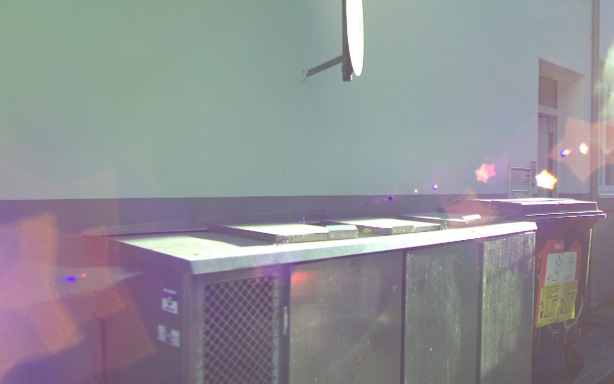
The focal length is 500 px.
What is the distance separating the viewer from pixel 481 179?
4.28 m

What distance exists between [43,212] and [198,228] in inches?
25.5

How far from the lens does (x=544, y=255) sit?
130 inches

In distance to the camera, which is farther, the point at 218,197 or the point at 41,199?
the point at 218,197

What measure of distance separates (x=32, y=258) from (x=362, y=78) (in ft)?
7.17

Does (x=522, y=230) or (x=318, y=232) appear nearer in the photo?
(x=318, y=232)

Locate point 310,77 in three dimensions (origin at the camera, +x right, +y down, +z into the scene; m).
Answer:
(0.02, -0.68, 3.07)

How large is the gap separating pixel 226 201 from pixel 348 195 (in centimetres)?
89

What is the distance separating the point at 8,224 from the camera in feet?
6.82

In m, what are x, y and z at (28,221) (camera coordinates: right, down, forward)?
(-1.14, 0.12, 2.12)

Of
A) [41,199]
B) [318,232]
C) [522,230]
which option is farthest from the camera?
[522,230]

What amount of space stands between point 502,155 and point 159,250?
333cm

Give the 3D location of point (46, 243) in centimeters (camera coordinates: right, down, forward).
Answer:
(-109, 21, 215)

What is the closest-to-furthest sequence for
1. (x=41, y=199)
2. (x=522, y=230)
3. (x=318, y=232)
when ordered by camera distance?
(x=41, y=199), (x=318, y=232), (x=522, y=230)

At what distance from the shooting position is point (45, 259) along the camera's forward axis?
85.0 inches

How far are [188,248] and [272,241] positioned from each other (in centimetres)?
50

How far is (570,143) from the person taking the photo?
5800 mm

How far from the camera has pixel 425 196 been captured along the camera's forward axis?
3.75 m

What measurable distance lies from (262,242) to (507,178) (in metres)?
2.80

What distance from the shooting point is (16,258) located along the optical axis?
2.10 metres

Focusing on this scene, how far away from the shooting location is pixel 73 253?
2.23 meters

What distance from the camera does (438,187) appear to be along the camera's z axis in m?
3.89
